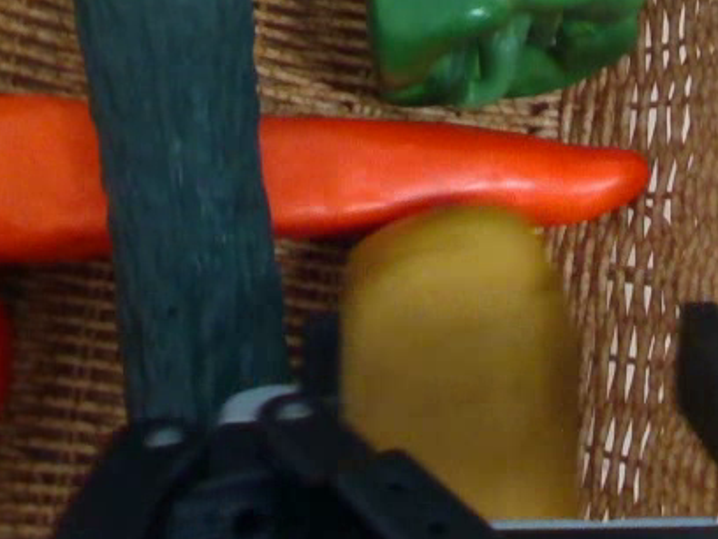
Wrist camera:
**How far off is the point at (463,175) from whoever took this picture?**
26.0 cm

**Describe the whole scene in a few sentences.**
A long dark green cucumber lies across a long red pepper on a brown woven surface. A blurry yellow item sits beside the cucumber, and part of a shiny green pepper shows at the top. Dark gripper parts reach in from the bottom of the view.

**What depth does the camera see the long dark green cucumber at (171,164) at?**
21.3 cm

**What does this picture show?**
It shows a close view of a cucumber, a long red pepper, a green pepper and a blurry yellow item on a brown woven surface, with dark gripper parts at the bottom.

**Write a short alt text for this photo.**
Colorful vegetables on a woven surface, seen from above a dark gripper.

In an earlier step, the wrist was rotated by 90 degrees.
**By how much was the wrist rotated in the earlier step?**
The wrist was rotated by 90 degrees.

